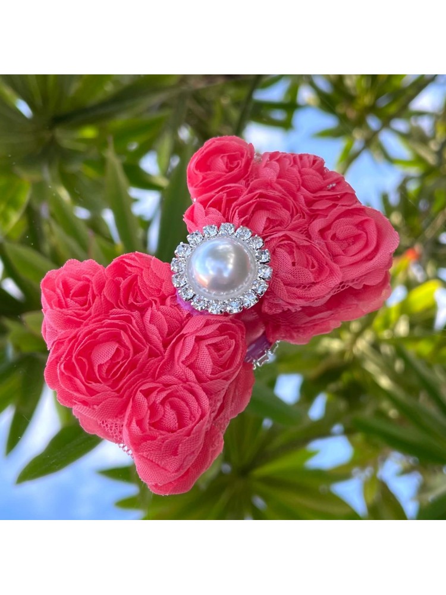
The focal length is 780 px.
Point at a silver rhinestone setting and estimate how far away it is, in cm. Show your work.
Location: (234, 300)
Endpoints: (172, 277), (268, 263)
Apparent size = √((268 - 172)² + (277 - 263)²) = 97 px
Real size ≈ 2.2 cm
Depth = focal length · real size / apparent size = 780 · 2.2 / 97 = 17.7 cm
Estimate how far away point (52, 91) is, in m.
0.245
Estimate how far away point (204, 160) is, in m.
0.186
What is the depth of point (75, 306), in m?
0.170
